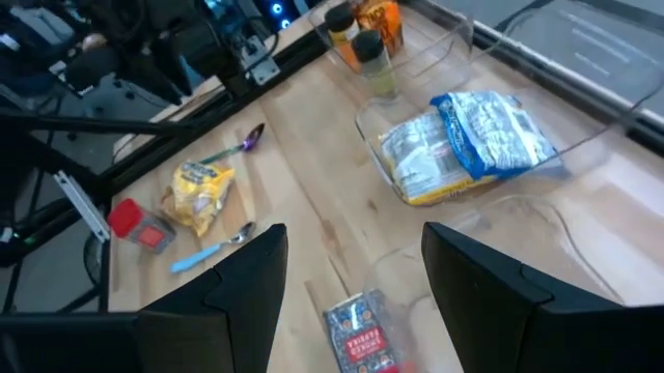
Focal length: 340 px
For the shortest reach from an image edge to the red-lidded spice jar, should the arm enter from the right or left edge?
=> Left.
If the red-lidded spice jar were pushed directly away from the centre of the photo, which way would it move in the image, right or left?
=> Left.
